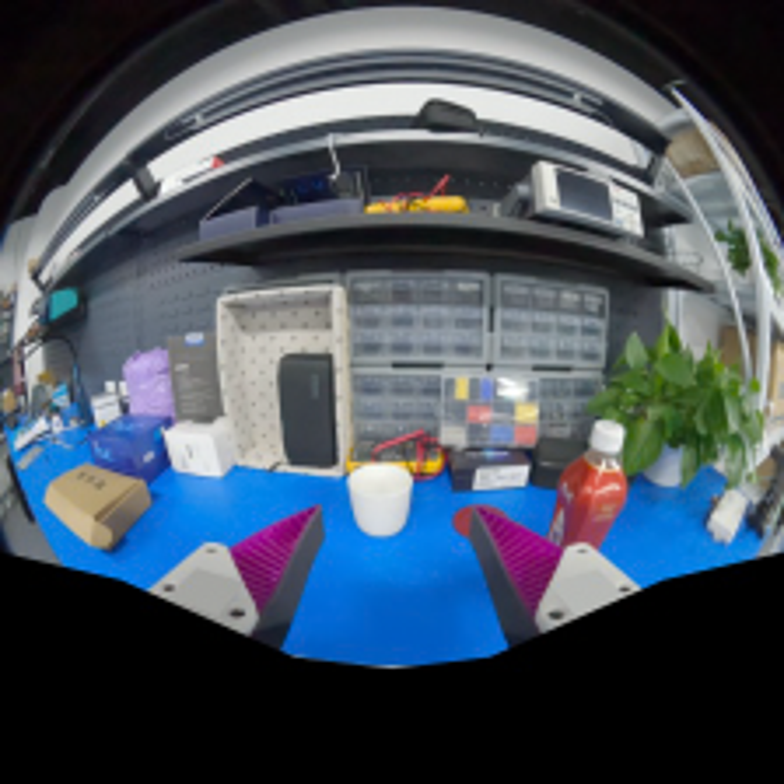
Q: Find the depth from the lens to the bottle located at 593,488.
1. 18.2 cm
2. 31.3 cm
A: 1
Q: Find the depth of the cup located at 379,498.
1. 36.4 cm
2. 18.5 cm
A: 1
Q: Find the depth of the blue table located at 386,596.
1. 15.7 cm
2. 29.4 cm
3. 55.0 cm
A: 2
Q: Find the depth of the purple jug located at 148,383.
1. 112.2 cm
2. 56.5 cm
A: 2
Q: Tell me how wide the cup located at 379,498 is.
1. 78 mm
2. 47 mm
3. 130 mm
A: 1
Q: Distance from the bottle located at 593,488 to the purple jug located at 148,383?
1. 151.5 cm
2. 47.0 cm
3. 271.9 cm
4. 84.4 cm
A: 4
